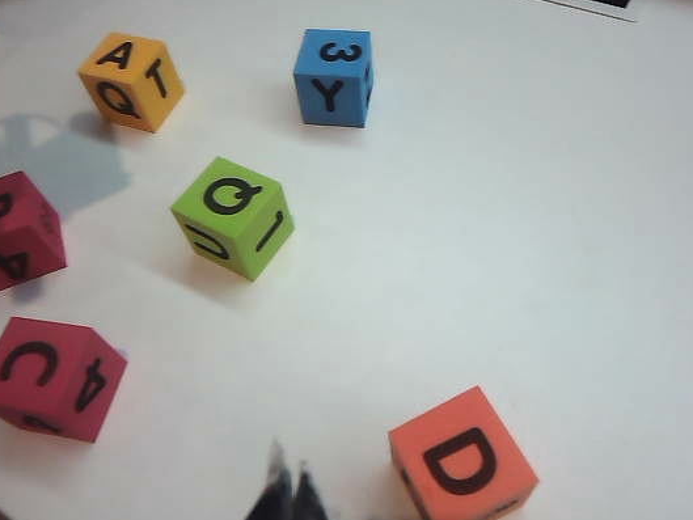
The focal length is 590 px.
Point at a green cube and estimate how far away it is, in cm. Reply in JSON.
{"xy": [233, 218], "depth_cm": 36.4}
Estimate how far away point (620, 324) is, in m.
0.356
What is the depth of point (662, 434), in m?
0.320
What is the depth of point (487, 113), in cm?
46.2
